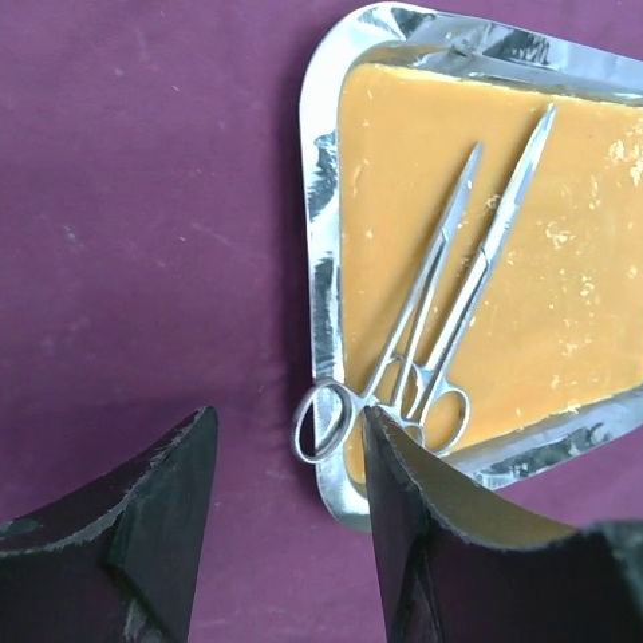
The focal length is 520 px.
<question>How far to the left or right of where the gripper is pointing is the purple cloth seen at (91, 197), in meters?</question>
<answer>I'd say 0.053m left.</answer>
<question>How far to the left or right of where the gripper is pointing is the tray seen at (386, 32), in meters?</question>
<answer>I'd say 0.031m right.</answer>
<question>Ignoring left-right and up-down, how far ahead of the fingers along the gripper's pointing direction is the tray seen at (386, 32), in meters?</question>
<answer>Estimated 0.103m.</answer>
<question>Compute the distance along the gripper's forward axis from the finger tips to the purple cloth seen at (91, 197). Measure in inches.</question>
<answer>Close to 1.5in.</answer>
